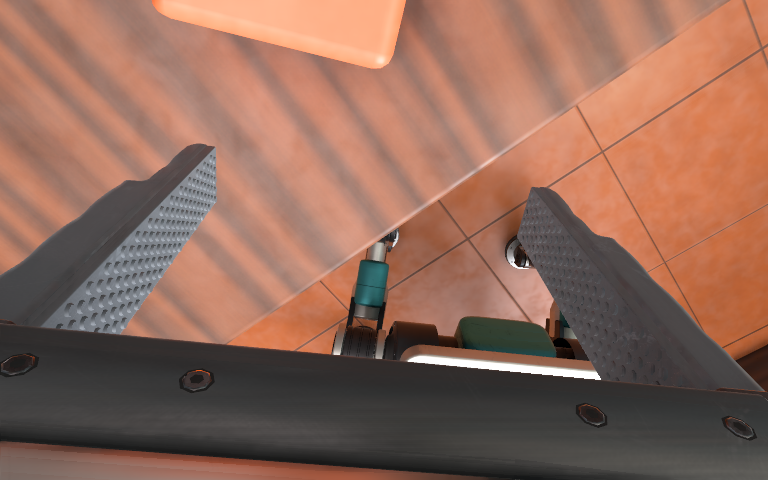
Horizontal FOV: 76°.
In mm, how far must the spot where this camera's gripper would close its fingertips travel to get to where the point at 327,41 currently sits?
105

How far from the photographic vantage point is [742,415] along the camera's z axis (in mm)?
80

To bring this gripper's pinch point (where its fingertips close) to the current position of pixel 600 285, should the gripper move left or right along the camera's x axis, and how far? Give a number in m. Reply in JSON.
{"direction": "right", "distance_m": 0.067}

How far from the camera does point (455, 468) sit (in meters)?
0.064

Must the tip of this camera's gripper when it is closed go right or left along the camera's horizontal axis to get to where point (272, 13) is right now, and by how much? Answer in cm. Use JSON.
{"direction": "left", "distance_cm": 5.3}

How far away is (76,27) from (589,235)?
1.137 ft

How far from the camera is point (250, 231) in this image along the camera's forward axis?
0.399 m

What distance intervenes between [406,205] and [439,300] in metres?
0.992

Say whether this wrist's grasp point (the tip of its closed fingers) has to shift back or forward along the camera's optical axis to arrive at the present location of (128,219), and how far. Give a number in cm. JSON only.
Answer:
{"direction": "back", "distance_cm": 7.5}

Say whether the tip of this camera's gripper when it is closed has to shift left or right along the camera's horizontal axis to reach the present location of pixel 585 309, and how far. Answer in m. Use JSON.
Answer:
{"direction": "right", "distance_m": 0.065}

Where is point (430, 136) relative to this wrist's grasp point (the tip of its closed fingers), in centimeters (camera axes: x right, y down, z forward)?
(3.9, -5.7, 16.0)

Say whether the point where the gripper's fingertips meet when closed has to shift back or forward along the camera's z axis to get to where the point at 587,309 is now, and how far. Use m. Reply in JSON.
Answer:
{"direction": "back", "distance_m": 0.058}

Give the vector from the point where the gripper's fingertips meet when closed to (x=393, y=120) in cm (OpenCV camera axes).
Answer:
(1.1, -6.8, 15.4)

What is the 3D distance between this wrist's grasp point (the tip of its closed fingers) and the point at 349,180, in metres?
0.177

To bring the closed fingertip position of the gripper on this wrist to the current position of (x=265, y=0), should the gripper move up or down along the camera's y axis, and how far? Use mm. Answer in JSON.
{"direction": "up", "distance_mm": 102}

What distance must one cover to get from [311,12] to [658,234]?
127.1cm

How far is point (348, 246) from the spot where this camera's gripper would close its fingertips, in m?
0.203

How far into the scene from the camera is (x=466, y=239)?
1273 mm

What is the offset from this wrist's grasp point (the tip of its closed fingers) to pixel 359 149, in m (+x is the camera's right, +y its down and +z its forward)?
(-0.014, -0.048, 0.163)

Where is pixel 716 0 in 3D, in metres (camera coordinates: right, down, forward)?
(0.222, -0.160, 0.330)
